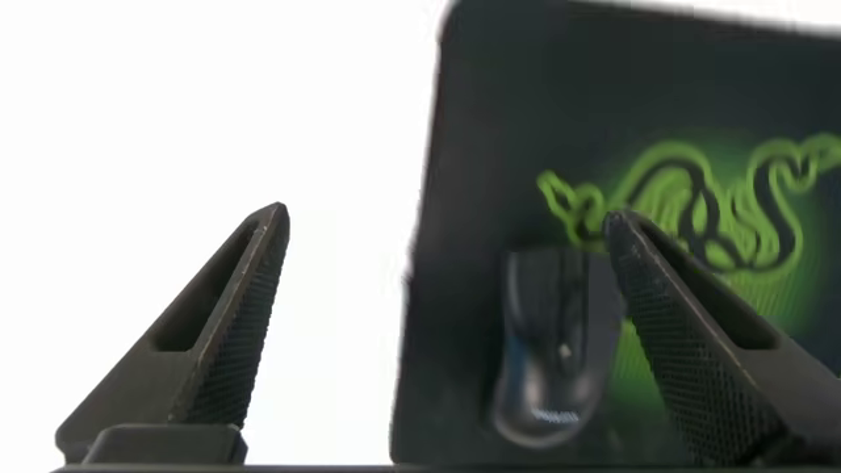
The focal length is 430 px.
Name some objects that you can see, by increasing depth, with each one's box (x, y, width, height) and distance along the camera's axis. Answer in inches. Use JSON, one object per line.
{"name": "black computer mouse", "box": [491, 247, 133, 201], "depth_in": 7.3}
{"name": "black green mouse pad", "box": [392, 0, 449, 465], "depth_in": 7.7}

